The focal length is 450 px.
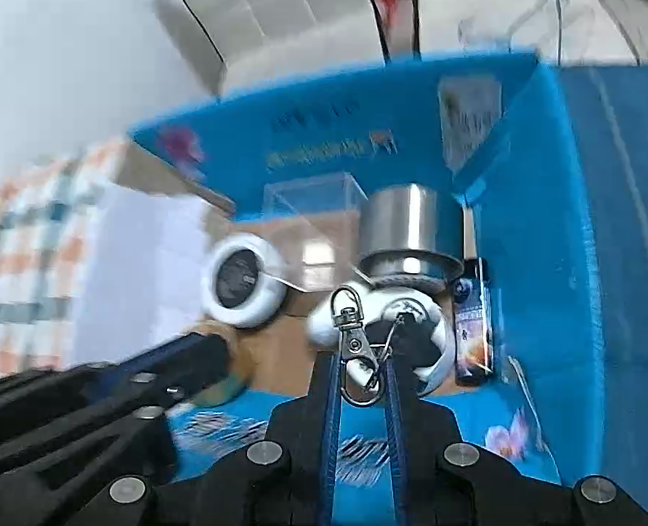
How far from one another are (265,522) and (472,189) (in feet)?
0.860

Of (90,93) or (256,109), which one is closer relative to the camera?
(256,109)

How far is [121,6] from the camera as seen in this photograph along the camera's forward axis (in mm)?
856

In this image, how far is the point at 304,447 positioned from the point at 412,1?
1018 mm

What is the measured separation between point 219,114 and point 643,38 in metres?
1.423

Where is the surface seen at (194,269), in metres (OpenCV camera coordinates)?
(-0.105, 0.005, 0.353)

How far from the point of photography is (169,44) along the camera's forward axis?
103.1 centimetres

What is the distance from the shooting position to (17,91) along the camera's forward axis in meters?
0.646

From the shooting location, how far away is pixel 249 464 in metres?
0.077

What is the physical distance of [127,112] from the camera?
0.924m

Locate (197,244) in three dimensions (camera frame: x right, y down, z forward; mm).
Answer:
(-103, -15, 356)

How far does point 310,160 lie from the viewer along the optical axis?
30.7 cm

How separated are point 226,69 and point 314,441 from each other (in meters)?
1.080

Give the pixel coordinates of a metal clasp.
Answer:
[354,339]

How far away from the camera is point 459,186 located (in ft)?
0.966

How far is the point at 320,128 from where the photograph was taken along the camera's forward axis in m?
0.279

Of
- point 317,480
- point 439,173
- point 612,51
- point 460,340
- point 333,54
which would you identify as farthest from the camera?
point 333,54
